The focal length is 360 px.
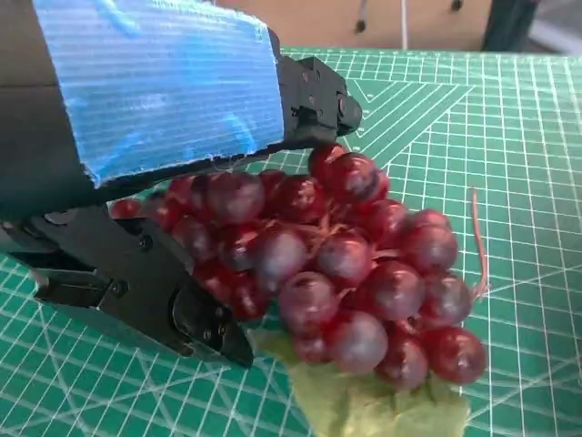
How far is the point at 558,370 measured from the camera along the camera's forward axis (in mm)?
132

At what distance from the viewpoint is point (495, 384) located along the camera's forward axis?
5.20 inches

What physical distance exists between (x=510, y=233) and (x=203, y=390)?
0.514 feet

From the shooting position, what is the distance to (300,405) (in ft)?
0.434

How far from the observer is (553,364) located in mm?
134

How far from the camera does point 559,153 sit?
0.194m

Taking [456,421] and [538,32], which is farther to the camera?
[538,32]

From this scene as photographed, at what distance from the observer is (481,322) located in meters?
0.146

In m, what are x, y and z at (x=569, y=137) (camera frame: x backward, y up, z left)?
(-0.200, 0.047, -0.159)

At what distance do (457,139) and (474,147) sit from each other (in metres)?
0.010

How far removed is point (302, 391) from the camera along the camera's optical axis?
0.133 meters

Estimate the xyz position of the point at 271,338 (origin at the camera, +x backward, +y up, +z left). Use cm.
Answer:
(-14.9, -4.9, 0.8)

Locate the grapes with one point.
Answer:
(356, 264)

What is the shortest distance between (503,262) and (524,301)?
19 millimetres

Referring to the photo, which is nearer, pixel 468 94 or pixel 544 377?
pixel 544 377

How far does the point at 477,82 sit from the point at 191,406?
255 millimetres

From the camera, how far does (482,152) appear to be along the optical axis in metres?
0.203

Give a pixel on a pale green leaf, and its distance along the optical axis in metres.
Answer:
(373,410), 0.124 metres

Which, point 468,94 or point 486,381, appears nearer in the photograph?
point 486,381
